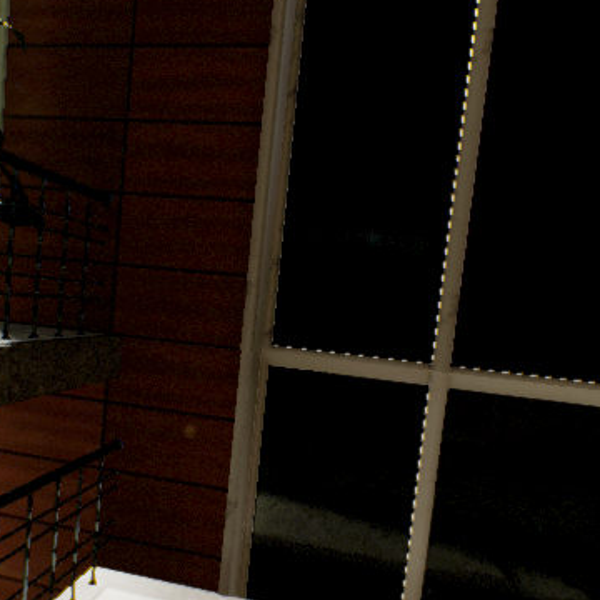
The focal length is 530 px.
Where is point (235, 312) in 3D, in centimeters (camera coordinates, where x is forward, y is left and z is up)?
(364, 45, -10)

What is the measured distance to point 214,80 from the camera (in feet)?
12.2

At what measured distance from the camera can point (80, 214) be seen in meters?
3.83

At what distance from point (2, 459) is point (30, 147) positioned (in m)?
2.36

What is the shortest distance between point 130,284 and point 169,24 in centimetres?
178

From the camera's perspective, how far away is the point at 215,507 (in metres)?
3.62

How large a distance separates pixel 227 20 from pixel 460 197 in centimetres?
193

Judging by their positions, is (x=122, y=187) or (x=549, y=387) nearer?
(x=549, y=387)

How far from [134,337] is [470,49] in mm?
2934

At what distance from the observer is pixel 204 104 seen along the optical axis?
12.2 feet

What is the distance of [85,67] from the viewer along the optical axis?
385 centimetres

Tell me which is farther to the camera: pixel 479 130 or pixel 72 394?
pixel 72 394

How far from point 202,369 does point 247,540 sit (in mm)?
1315

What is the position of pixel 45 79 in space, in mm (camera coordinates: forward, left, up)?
(3901, 1843, 1574)

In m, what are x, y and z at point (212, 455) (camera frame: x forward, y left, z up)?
(3.64, 0.62, -1.11)

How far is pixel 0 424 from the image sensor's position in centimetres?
389

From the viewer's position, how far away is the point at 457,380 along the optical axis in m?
3.56

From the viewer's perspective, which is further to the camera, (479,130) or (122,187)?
(122,187)

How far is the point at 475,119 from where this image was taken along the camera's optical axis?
11.7 ft

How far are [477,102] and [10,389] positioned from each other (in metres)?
3.23

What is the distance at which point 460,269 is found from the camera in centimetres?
354
